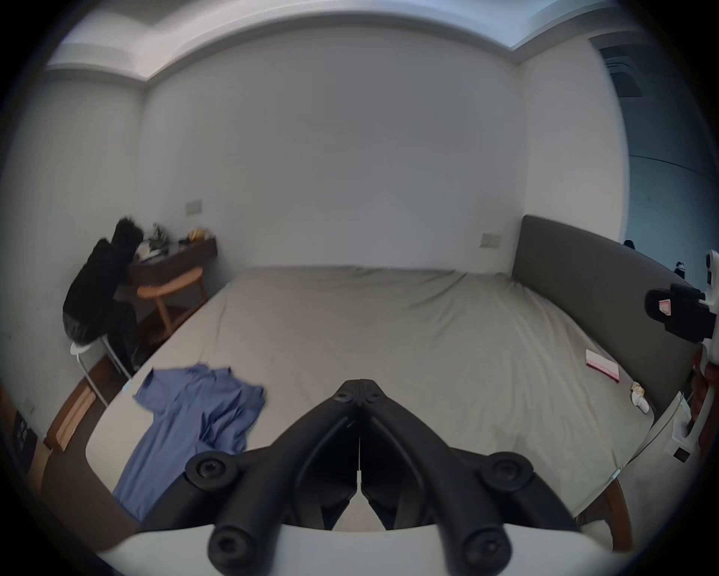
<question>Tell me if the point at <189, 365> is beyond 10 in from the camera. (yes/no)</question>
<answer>Yes.</answer>
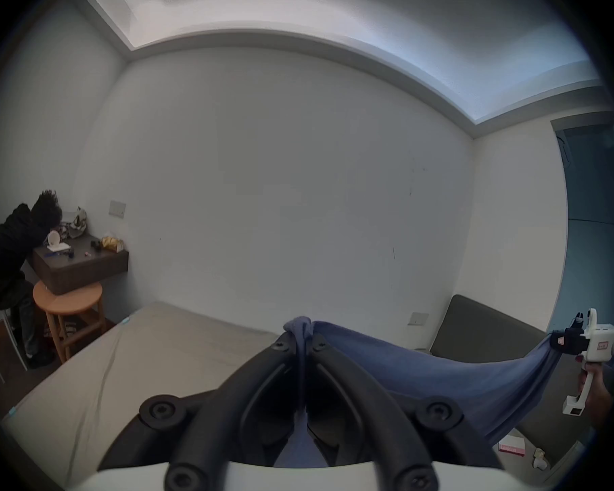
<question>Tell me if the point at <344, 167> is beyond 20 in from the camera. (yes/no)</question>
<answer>Yes.</answer>
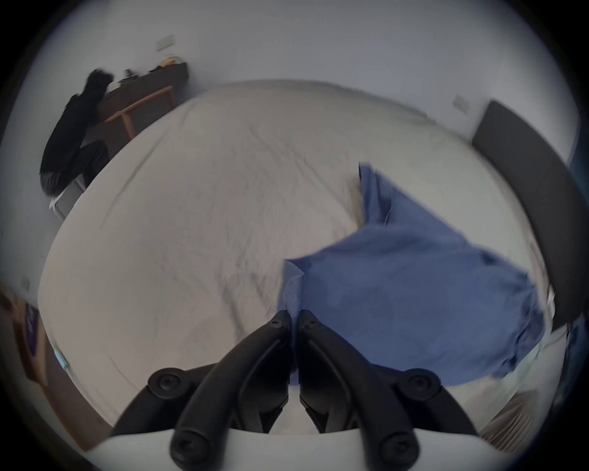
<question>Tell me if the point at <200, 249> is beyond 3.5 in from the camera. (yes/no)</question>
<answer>Yes.</answer>
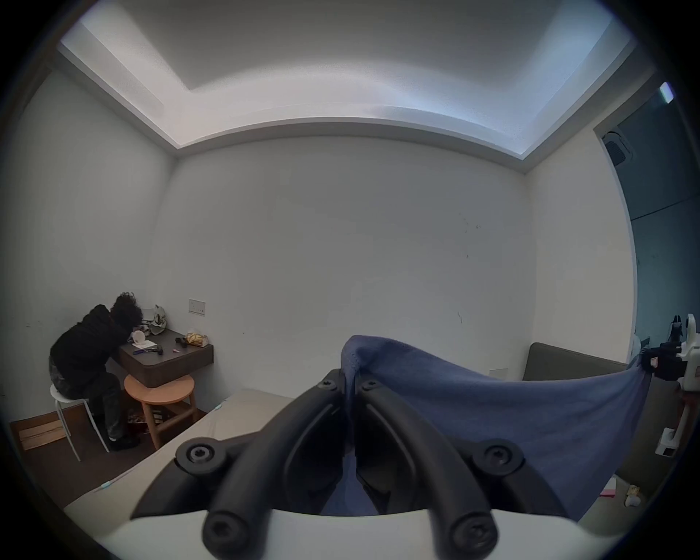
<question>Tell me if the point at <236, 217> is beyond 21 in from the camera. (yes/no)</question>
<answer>Yes.</answer>
